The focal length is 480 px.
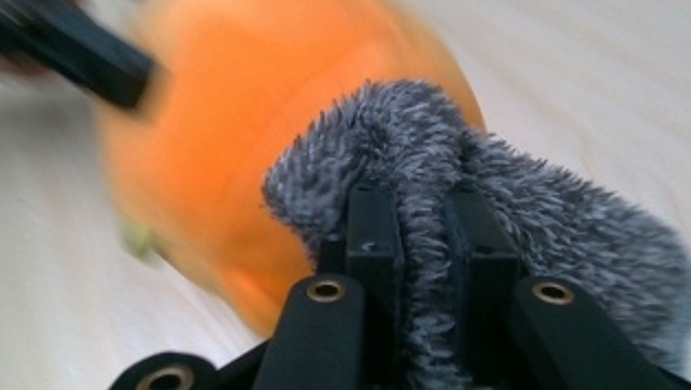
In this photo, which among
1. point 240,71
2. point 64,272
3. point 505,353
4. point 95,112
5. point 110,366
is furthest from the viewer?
point 95,112

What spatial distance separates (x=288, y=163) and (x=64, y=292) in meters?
0.15

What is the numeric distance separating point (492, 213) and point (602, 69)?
0.639ft

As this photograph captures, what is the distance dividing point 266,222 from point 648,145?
0.18 metres

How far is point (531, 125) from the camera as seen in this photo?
21.8 centimetres

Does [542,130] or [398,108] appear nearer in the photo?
[398,108]

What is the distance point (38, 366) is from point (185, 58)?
13.5cm

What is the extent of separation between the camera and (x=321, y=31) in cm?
12.9

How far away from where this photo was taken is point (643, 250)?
0.10m

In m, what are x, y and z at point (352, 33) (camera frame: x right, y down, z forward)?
(0.002, -0.045, 0.131)

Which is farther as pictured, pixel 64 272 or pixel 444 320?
pixel 64 272

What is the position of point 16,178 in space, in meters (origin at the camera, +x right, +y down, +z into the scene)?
(-0.171, -0.009, 0.253)

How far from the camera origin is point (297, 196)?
0.327 feet

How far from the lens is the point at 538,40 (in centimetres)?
25.5

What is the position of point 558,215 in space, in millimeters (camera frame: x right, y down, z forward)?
(47, 5, 102)

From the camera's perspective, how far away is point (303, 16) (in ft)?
0.43

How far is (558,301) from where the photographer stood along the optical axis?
0.07 m

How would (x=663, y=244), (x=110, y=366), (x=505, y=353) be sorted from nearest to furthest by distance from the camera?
1. (x=505, y=353)
2. (x=663, y=244)
3. (x=110, y=366)

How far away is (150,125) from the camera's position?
0.13 meters

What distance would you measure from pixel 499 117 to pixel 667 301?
147 mm

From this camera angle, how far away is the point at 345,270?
0.08 m

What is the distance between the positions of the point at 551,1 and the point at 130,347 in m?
0.28

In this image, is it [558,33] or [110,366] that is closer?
[110,366]
